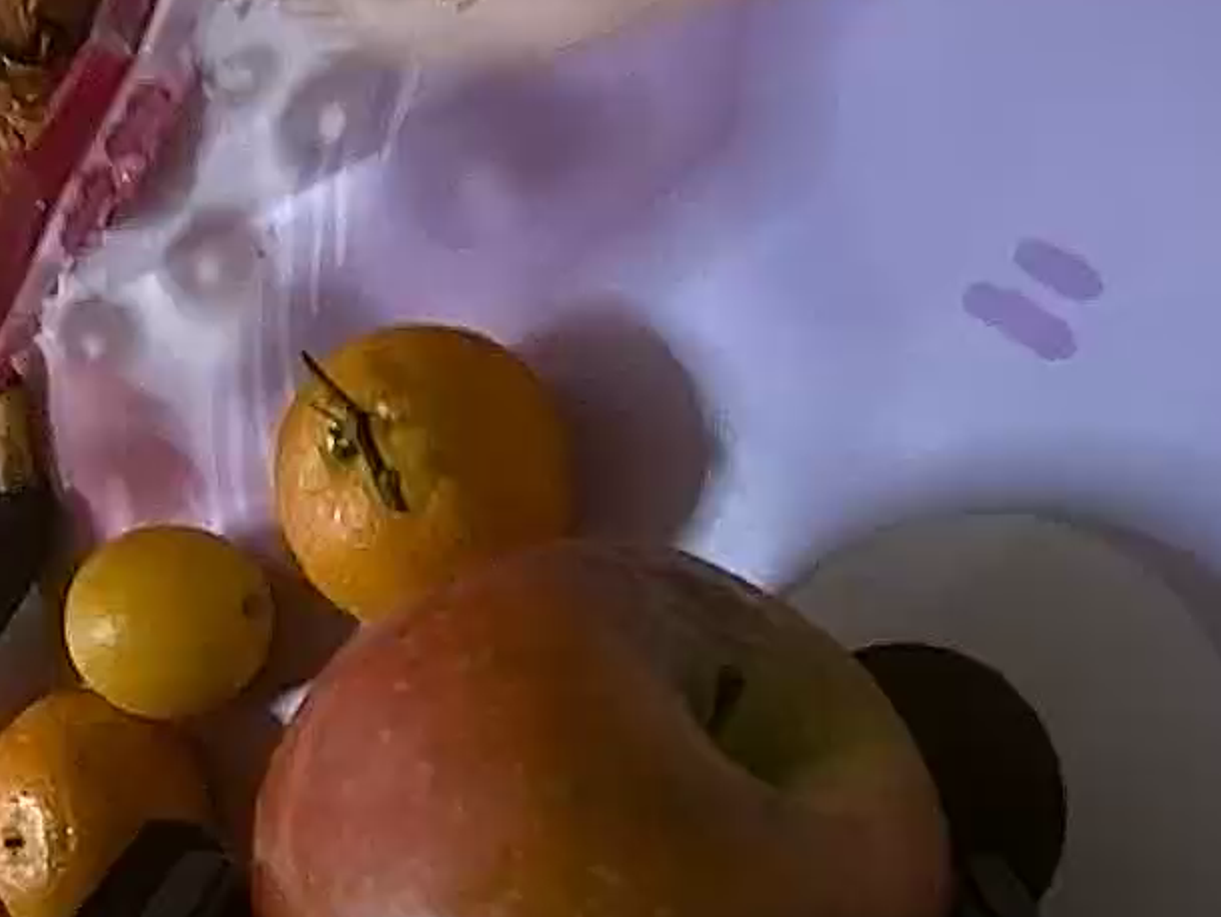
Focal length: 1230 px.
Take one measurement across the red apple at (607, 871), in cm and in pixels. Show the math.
Physical span ≈ 5.9 cm
Endpoints: (255, 871), (947, 871)
Apparent span = 947 − 255 = 692 px
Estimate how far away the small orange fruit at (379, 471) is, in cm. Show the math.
Physical span ≈ 3.7 cm
Endpoints: (279, 517), (551, 395)
Apparent span = √((551 − 279)² + (517 − 395)²) = 298 px
Depth = focal length × physical span ÷ apparent span = 1230 × 3.7 ÷ 298 = 15.3 cm
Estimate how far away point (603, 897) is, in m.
0.085
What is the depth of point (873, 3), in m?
0.143
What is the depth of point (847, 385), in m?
0.146
